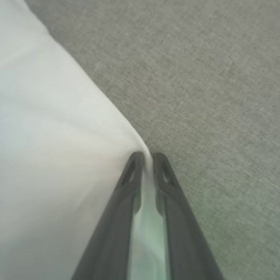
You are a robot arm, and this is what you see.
**Question:** What distance separates pixel (x=139, y=98) from the camera (centimetres)? Answer in a sentence.
**Answer:** Its depth is about 10.2cm.

**Question:** How far is pixel (x=139, y=98) from pixel (x=236, y=162) (centimetres)? Tell me briefly.
**Answer:** About 6.2cm apart.

**Question:** Depth of pixel (x=221, y=232) from the viewer (centimetres)? Tell me briefly.
**Answer:** Looks like 9.9cm.

**Question:** How far off is pixel (x=221, y=232) from pixel (x=225, y=112) (centimetres)? Answer in a sentence.
**Answer:** They're about 6.3cm apart.

**Question:** I want to know how far pixel (x=231, y=112) is from the camera. In centimetres, please. Tell me briefly.
**Answer:** Estimated at 10.7cm.

**Question:** How far off is pixel (x=57, y=250) from whoever took this picture (centimetres)? Tell me briefly.
**Answer:** Close to 9.4cm.

